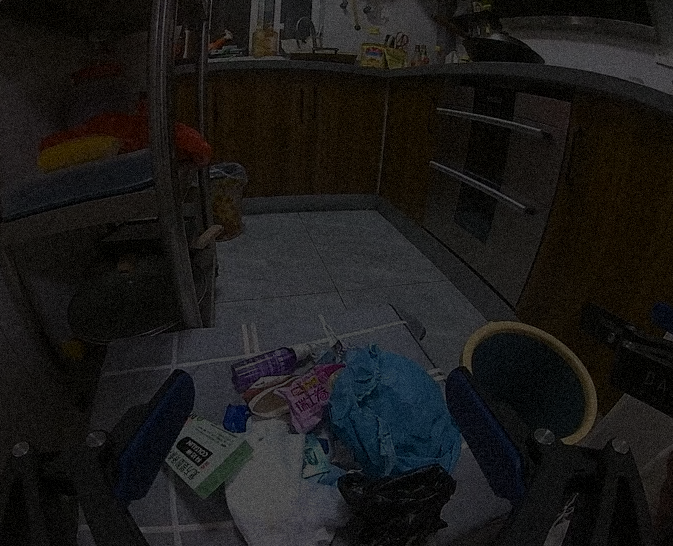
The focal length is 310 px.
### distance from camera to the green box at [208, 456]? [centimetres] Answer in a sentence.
I'd estimate 22.7cm.

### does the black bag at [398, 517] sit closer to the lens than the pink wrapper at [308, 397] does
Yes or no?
Yes

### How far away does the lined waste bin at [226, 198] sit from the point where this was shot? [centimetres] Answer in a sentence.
Its depth is about 119.4cm.

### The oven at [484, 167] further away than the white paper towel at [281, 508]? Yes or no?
Yes

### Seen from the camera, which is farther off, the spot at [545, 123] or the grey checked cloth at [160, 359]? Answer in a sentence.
My answer is the spot at [545, 123].

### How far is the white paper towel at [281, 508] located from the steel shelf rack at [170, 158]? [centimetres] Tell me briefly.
Close to 41.8cm.

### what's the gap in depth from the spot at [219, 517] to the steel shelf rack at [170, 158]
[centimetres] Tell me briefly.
12.0cm farther.

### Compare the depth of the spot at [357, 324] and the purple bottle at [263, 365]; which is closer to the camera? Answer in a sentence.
The closer one is the purple bottle at [263, 365].

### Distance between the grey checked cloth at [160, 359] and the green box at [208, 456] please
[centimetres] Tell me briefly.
About 23.6cm apart.

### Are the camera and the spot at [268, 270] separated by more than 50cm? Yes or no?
Yes

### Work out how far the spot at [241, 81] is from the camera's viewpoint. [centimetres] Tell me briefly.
Looks like 118.9cm.

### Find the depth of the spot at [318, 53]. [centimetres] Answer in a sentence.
The depth is 119.9cm.

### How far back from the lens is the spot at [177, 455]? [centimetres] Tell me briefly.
Roughly 22.7cm from the viewpoint.

